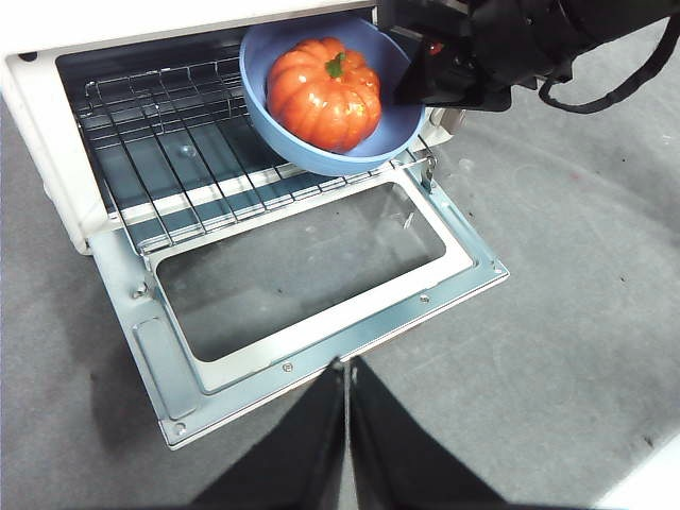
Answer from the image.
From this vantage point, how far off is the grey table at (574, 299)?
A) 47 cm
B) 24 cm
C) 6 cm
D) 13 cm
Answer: A) 47 cm
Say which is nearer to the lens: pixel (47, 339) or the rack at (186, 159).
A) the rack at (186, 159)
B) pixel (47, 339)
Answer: B) pixel (47, 339)
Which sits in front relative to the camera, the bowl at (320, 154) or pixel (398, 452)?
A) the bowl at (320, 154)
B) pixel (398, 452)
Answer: B) pixel (398, 452)
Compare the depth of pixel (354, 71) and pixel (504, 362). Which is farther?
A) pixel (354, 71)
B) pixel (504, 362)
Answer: B) pixel (504, 362)
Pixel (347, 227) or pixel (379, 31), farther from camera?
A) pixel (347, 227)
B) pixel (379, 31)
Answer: A) pixel (347, 227)
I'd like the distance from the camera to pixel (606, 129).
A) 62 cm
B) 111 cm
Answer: A) 62 cm
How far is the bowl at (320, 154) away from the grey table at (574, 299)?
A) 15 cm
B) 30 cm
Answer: B) 30 cm
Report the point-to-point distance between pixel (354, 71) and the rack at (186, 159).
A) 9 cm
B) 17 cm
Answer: B) 17 cm
